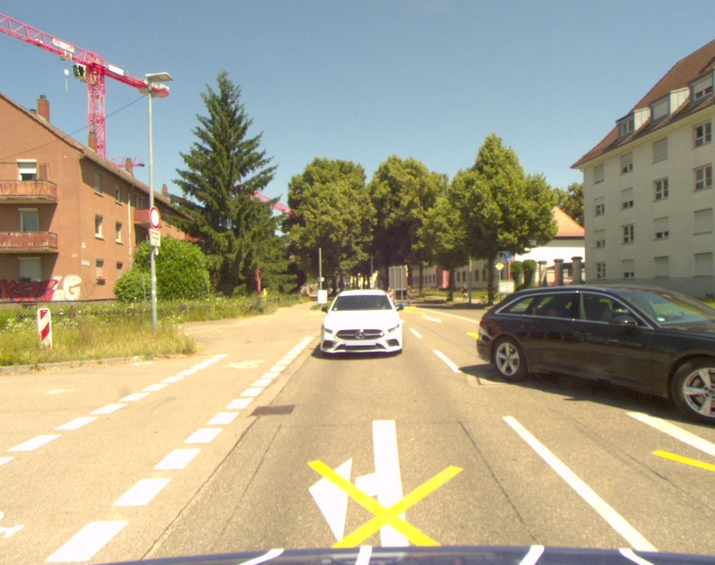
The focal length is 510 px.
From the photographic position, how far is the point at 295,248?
63787mm

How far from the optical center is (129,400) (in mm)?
8058

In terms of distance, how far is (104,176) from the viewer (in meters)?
32.9

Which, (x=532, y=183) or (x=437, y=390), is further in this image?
(x=532, y=183)

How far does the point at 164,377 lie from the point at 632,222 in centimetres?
3776

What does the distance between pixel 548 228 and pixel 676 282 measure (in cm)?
1036

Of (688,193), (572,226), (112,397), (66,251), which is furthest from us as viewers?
(572,226)

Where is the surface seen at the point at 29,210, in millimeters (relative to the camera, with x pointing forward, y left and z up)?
(28729, 18278, 3993)

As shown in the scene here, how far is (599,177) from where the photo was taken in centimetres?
4257

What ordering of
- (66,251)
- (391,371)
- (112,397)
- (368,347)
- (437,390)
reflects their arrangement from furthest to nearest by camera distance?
(66,251) > (368,347) > (391,371) > (112,397) > (437,390)

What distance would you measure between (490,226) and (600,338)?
84.3 feet

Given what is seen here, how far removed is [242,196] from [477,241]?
1870 centimetres

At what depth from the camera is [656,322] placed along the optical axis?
22.0ft

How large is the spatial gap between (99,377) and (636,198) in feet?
127

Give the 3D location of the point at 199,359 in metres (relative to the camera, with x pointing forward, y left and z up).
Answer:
(12.10, 3.75, -1.85)

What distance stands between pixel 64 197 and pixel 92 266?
429cm

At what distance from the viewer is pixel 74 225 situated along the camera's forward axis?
28.9 metres

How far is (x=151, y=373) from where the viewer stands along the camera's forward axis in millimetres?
10515

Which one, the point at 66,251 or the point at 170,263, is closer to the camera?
the point at 66,251

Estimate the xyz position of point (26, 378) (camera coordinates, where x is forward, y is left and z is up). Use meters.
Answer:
(10.22, 6.61, -1.93)

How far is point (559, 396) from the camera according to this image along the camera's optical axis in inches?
280

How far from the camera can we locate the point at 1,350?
11.0 meters
